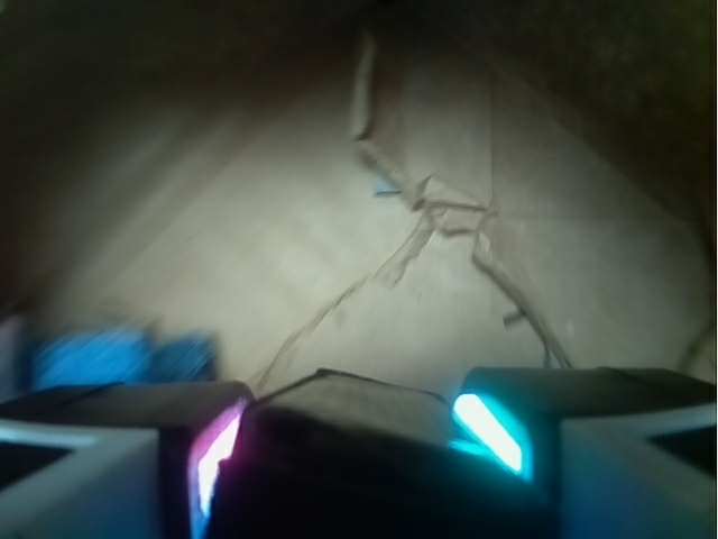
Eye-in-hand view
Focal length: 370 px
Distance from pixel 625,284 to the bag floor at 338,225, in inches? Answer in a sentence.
The direct distance between the bag floor at 338,225 and pixel 625,284 works out to 3.6 in.
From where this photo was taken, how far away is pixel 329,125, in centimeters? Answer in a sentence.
Pixel 329,125 appears at a camera distance of 12.6 cm.
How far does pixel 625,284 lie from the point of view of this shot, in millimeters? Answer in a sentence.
From the viewpoint of this photo, pixel 625,284 is 108 mm away.
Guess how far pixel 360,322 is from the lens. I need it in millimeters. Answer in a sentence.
The distance from the camera to pixel 360,322 is 119 mm.
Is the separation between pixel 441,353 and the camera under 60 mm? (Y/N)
N
